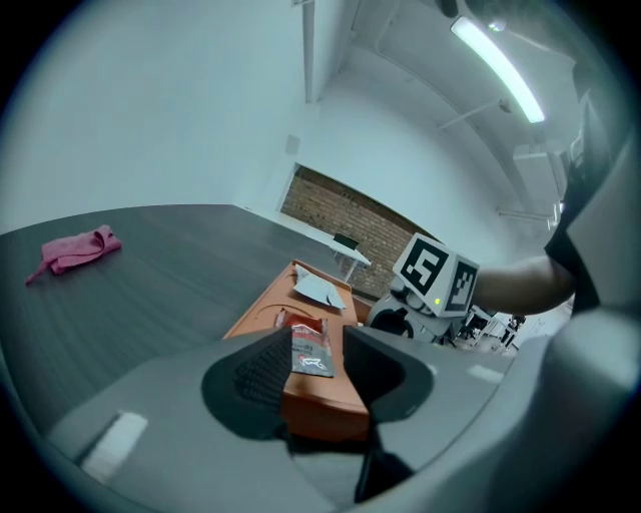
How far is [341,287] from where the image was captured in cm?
29.4

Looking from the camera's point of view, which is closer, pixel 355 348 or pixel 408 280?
pixel 355 348

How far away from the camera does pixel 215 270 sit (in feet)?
0.948

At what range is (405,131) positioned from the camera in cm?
141.2

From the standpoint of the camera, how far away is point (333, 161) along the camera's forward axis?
1542 mm

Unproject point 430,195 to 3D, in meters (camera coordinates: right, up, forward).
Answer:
(1.511, 0.805, 1.655)

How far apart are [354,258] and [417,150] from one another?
1.705 meters

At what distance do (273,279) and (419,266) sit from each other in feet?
1.030

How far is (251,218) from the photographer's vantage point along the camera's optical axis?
83.0 centimetres

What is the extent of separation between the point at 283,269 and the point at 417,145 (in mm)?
2244

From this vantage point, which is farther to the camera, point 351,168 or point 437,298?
point 351,168

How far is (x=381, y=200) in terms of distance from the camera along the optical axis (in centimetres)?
168.0

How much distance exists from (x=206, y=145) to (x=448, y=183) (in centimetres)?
262.5

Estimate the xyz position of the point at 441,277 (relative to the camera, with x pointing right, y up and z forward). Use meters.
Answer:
(0.116, -0.019, 0.117)

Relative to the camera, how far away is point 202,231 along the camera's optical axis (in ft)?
1.351

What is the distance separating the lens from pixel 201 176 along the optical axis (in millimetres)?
576

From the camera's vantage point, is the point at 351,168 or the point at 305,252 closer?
the point at 305,252
